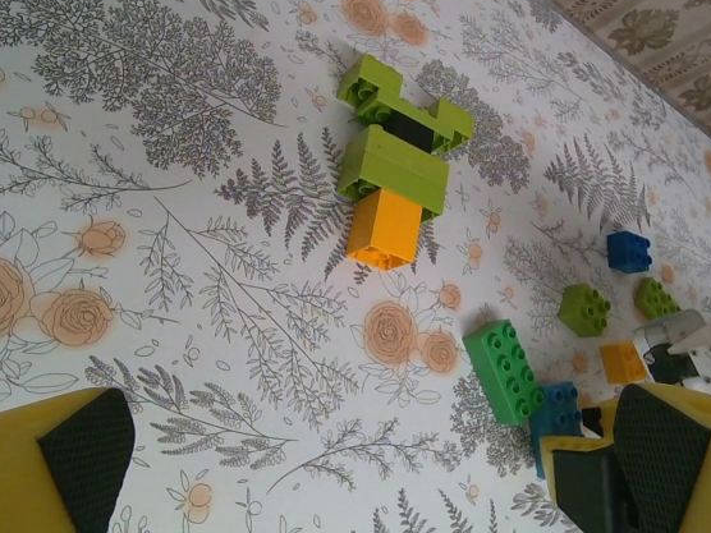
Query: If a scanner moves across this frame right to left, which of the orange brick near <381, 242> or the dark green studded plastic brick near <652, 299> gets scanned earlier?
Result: the dark green studded plastic brick
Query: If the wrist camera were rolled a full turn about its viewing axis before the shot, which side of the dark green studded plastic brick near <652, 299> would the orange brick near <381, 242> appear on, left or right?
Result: left
